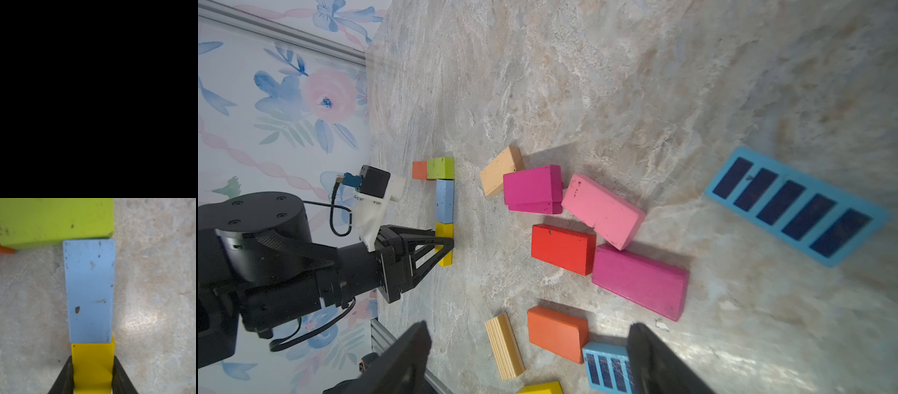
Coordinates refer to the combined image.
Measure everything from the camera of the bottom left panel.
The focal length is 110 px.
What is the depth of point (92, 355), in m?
0.077
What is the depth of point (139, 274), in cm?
7.8
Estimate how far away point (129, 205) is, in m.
0.067
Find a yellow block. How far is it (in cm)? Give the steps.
Position in the image: (92, 376)
Edges: (73, 366), (113, 366)
Apparent span = 113 - 73 = 40 px
True span ≈ 2.9 cm
Distance from the camera = focal length · true span / apparent span = 110 · 2.9 / 40 = 8.0 cm
